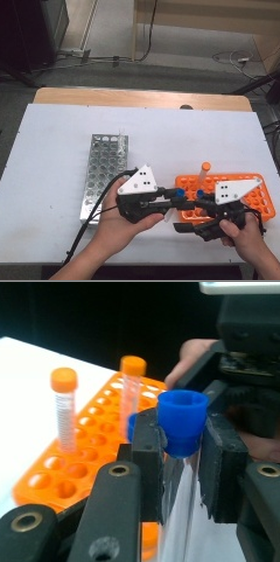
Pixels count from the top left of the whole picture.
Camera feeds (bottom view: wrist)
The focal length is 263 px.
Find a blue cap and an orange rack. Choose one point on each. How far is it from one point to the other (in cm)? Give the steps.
Blue cap: at (183, 417), depth ≈ 9.1 cm
Orange rack: at (76, 475), depth ≈ 23.4 cm
Offset in the image plane ≈ 9.0 cm
Depth offset = 23.4 - 9.1 = 14.3 cm
Distance = √(offset in the image plane² + depth offset²) = √(9.0² + 14.3²) = 16.9 cm
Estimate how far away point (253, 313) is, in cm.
12.3
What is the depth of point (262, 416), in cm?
18.0
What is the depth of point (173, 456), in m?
0.096
